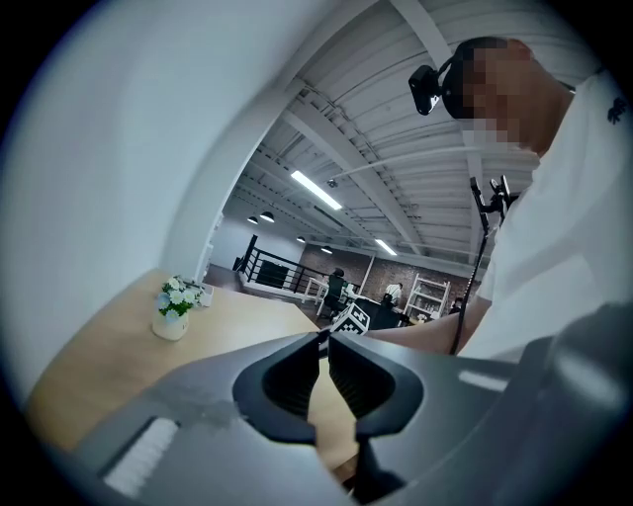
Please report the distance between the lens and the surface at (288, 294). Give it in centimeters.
368.8 cm
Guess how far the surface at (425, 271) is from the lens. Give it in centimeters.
373.0 cm
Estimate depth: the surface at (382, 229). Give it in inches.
160.2 in
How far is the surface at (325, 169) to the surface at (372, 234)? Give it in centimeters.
255.9 cm
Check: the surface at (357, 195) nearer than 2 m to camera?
No
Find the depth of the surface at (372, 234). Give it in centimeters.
443.9 cm
